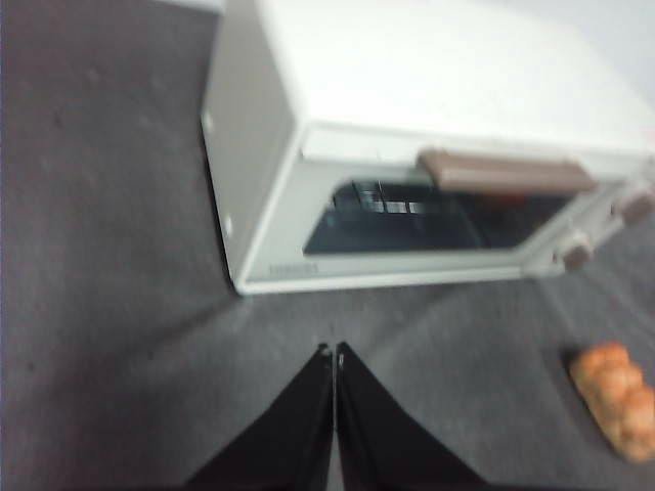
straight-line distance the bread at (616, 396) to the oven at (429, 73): 33.2 centimetres.
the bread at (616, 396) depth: 41.6 centimetres.
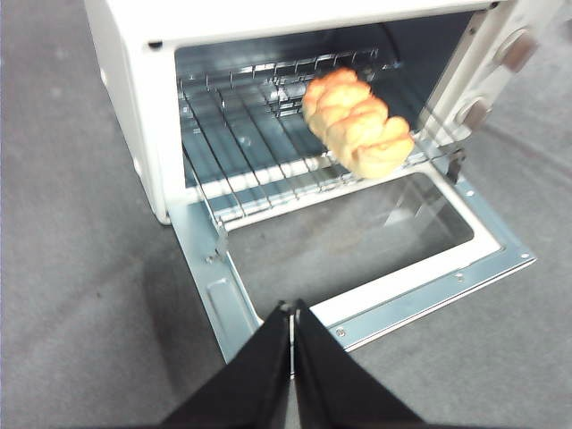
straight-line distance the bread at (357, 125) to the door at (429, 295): 15.1 centimetres.
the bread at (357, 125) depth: 33.1 centimetres.
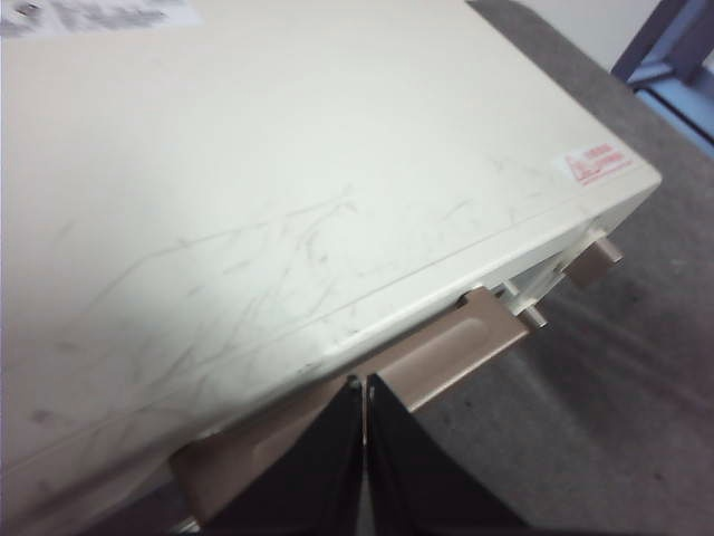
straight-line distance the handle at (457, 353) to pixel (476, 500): 11.6 centimetres.
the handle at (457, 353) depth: 18.5 centimetres.
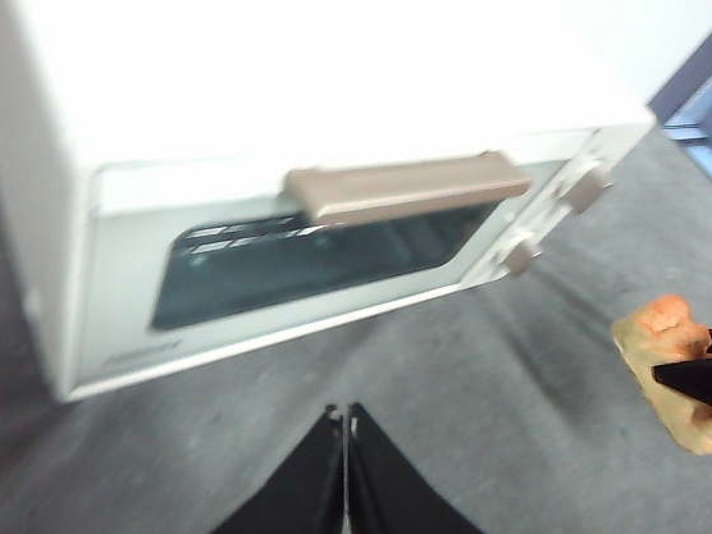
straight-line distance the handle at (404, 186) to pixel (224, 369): 19.9 centimetres.
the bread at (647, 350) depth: 37.7 centimetres.
